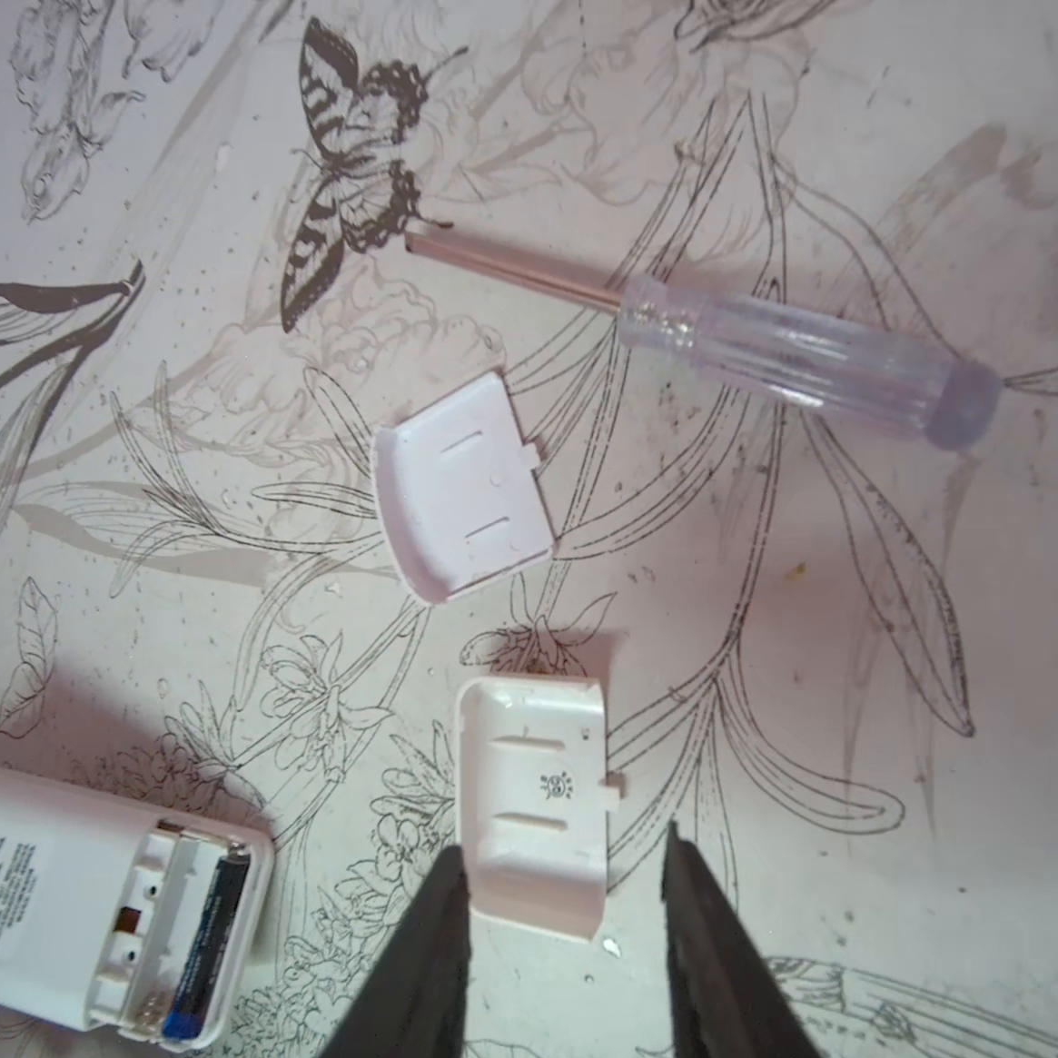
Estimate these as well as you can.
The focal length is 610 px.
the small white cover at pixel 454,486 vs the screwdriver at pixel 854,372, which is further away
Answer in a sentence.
Between the small white cover at pixel 454,486 and the screwdriver at pixel 854,372, the one lying at greater depth is the small white cover.
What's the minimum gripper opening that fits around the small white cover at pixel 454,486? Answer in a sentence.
The width of the small white cover at pixel 454,486 is 48 millimetres.
